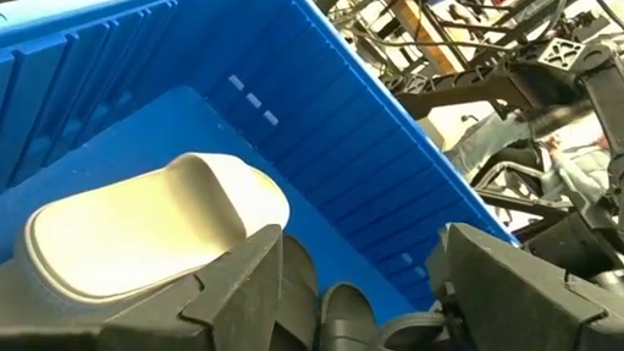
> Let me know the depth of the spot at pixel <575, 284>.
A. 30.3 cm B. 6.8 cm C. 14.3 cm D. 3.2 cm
B
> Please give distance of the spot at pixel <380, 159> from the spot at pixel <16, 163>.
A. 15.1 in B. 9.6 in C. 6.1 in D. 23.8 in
A
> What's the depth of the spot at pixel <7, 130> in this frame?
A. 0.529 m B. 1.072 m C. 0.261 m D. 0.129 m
C
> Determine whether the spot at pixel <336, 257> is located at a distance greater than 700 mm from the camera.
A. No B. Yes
A
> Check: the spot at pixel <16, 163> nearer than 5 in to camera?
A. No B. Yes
A
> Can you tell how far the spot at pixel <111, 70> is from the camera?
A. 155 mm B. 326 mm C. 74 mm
B
